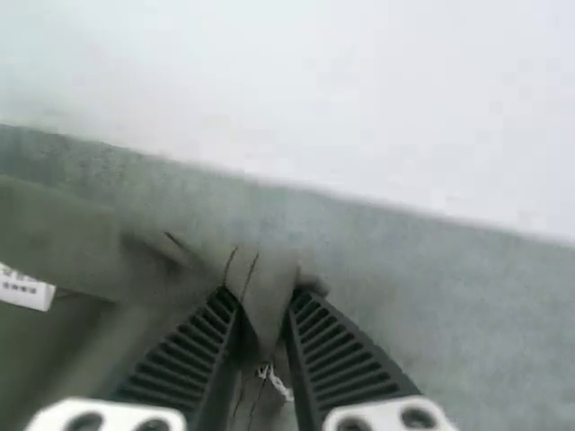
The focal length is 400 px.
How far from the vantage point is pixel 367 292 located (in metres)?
0.332

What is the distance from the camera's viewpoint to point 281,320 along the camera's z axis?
121 millimetres

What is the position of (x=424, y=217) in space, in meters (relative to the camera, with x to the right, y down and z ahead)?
(0.125, 0.002, 0.395)

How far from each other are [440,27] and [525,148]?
0.464 feet

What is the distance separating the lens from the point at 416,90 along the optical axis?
1.005ft

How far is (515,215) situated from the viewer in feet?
1.338

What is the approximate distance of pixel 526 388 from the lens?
12.55 inches

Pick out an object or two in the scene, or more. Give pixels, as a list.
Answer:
- small white label (22,287)

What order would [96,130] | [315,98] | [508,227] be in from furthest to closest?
[508,227], [96,130], [315,98]

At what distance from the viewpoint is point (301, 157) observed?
37.0 cm

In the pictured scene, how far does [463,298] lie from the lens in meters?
0.352

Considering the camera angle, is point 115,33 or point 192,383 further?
point 115,33

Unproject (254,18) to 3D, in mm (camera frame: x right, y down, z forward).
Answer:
(-28, -133, 274)

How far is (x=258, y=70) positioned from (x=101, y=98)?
13.9 cm

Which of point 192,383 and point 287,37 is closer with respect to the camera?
point 192,383

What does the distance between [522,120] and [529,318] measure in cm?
17.1

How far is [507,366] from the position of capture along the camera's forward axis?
32.6 cm

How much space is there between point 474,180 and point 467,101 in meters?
0.097
